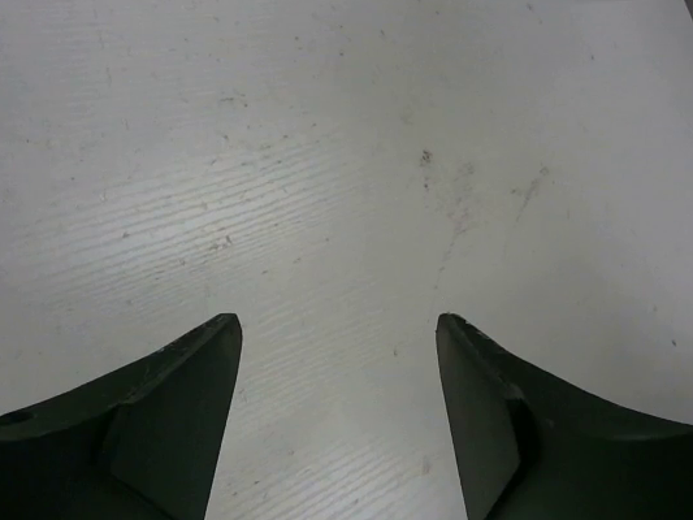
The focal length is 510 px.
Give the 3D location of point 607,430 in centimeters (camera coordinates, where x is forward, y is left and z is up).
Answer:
(6.2, -3.3, -2.1)

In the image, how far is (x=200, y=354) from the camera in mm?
117

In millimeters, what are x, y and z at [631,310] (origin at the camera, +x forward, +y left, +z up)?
(358, -204, -36)

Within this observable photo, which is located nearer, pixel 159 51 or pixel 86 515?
pixel 86 515

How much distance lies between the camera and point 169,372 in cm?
9.8

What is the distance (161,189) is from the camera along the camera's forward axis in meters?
0.23

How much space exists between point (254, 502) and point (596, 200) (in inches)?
11.97

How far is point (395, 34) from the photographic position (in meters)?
0.31

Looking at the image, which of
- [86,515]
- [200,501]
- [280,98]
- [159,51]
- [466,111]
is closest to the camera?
[86,515]

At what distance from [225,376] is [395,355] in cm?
14.0

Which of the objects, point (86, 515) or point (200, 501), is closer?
point (86, 515)

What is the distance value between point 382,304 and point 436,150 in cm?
10.3

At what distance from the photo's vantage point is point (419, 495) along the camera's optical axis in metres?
0.26

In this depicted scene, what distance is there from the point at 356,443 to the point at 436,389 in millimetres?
55

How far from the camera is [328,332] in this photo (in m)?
0.25

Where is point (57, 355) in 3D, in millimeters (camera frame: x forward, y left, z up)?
(197, 113, -37)

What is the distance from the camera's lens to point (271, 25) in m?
0.27

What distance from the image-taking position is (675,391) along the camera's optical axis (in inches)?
14.26

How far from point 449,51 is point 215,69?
0.16m

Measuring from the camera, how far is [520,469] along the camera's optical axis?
0.08 meters

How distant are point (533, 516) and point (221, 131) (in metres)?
0.22

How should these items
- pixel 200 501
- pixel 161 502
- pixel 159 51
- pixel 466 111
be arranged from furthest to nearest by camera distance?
pixel 466 111 > pixel 159 51 > pixel 200 501 > pixel 161 502

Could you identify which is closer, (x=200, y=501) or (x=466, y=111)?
(x=200, y=501)
